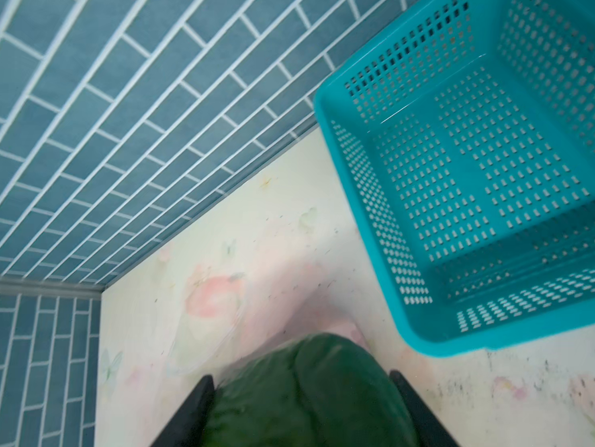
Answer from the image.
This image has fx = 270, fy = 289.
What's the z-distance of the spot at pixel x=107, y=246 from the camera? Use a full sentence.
The depth at the spot at pixel x=107, y=246 is 696 millimetres.
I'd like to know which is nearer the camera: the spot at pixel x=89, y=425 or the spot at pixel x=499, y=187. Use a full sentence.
Between the spot at pixel x=89, y=425 and the spot at pixel x=499, y=187, the one more in the foreground is the spot at pixel x=499, y=187.
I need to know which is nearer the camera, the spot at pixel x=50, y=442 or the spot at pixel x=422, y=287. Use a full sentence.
Of the spot at pixel x=50, y=442 and the spot at pixel x=422, y=287, the camera is closer to the spot at pixel x=422, y=287.
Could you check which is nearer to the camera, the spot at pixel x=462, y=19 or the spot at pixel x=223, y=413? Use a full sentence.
Between the spot at pixel x=462, y=19 and the spot at pixel x=223, y=413, the one that comes first in depth is the spot at pixel x=223, y=413.
